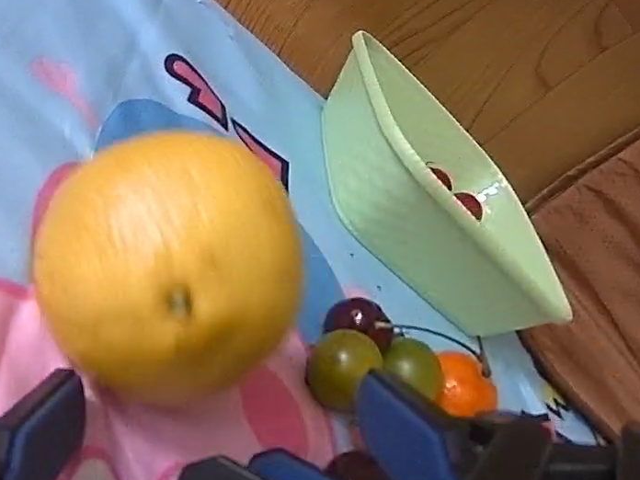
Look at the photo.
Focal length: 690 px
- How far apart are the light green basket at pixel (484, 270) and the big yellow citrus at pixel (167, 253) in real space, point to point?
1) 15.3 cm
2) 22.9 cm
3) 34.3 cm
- 2
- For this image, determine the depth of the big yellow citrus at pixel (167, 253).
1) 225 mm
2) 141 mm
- 2
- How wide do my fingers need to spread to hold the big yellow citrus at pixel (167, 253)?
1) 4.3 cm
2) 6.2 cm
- 2
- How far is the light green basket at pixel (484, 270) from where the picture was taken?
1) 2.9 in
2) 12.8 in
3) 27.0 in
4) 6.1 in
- 2
